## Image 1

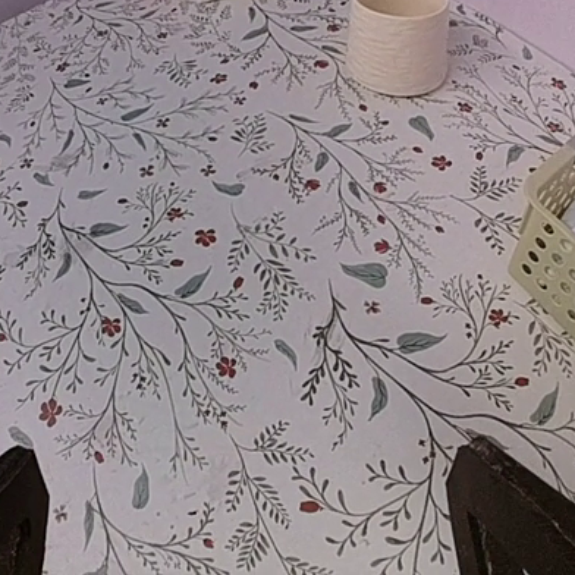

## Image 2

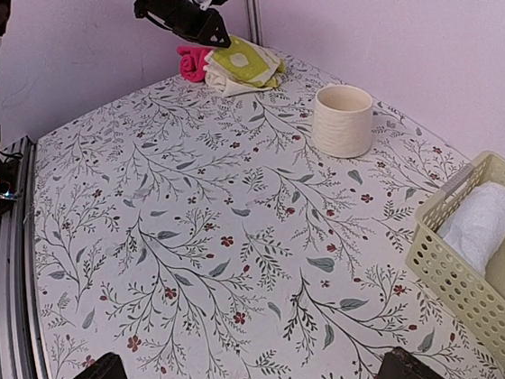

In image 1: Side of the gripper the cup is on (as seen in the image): right
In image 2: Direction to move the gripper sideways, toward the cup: right.
